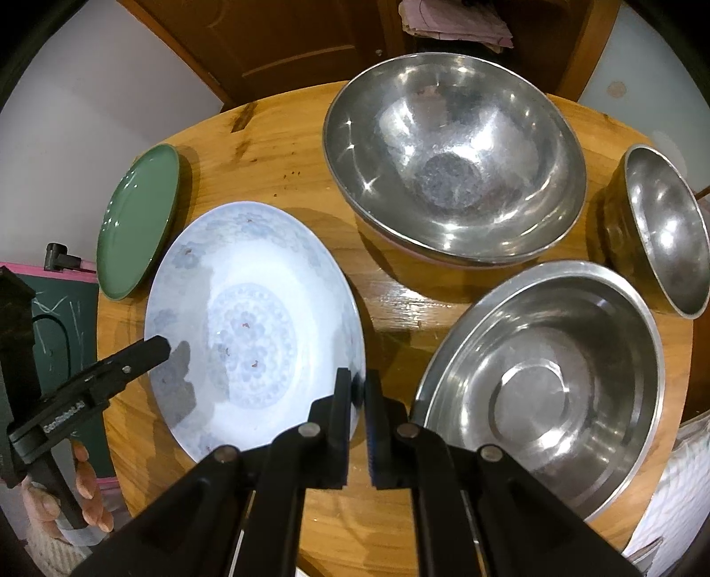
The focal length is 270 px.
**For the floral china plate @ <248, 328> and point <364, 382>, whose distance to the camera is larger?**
The more distant is the floral china plate @ <248, 328>.

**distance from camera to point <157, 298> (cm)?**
The depth is 16.7 cm.

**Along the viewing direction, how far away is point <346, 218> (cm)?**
Its depth is about 16.8 cm.

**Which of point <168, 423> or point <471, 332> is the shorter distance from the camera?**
Point <471, 332>, by the look of it.

